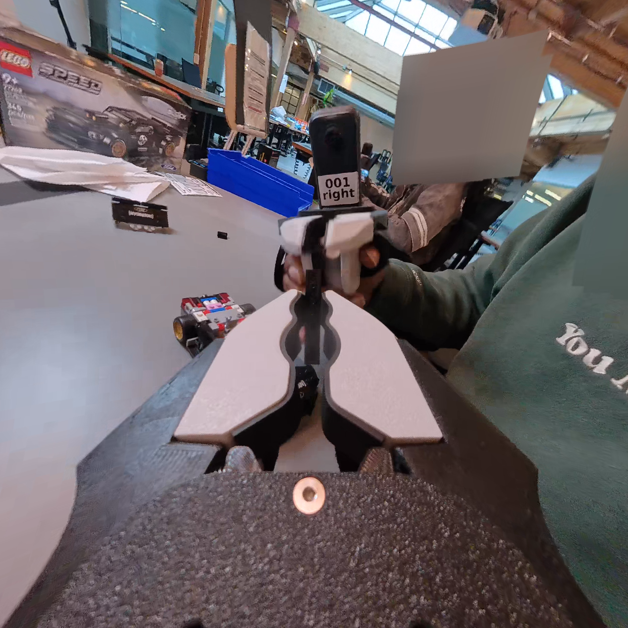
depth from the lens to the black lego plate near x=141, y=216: 36.1 cm
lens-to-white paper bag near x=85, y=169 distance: 38.8 cm
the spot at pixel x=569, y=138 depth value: 498.8 cm
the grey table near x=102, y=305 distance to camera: 24.2 cm
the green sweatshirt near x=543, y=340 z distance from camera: 21.3 cm
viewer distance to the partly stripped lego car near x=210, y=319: 24.5 cm
